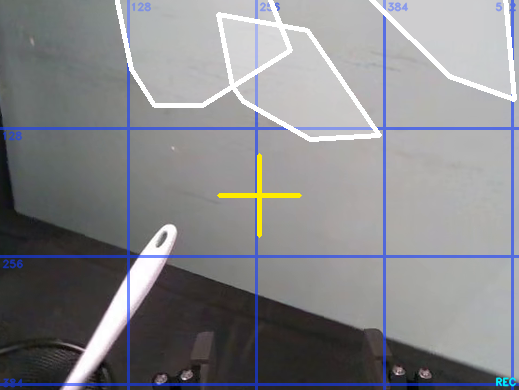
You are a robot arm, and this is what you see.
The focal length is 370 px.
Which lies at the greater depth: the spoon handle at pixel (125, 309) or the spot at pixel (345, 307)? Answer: spot at pixel (345, 307)
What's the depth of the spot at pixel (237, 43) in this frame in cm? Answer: 64.4
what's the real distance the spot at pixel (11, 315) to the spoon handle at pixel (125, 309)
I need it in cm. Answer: 23.2
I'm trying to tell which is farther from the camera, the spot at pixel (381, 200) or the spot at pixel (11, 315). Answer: spot at pixel (381, 200)
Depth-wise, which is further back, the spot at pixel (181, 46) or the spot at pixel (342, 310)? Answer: spot at pixel (342, 310)
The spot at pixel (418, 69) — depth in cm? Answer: 58.2
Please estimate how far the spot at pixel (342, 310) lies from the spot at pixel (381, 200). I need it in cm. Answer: 26.7
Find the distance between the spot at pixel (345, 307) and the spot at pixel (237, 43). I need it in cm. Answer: 56.8
